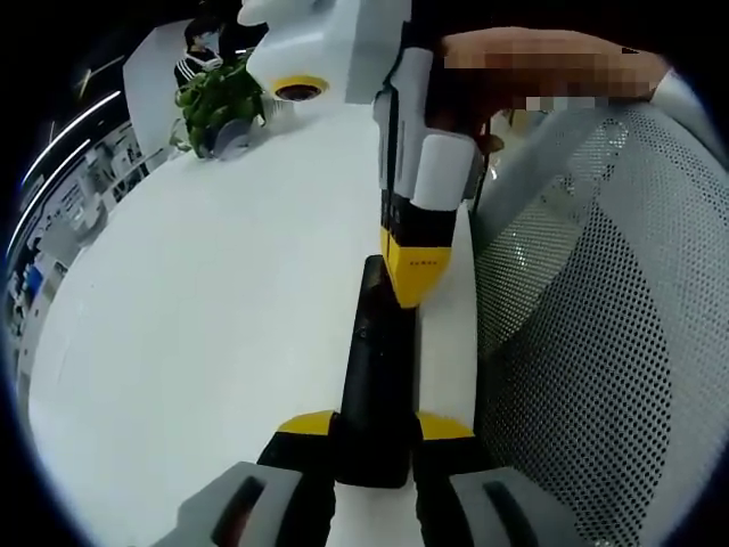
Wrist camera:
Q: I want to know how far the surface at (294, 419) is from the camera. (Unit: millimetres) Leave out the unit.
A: 92
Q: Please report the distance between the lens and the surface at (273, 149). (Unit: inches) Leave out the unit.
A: 15.8
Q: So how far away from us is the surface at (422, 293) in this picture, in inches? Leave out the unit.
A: 5.1
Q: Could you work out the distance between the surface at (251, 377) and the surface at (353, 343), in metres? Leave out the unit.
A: 0.076
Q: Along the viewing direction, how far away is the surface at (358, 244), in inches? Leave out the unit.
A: 8.3
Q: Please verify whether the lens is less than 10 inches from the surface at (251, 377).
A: yep
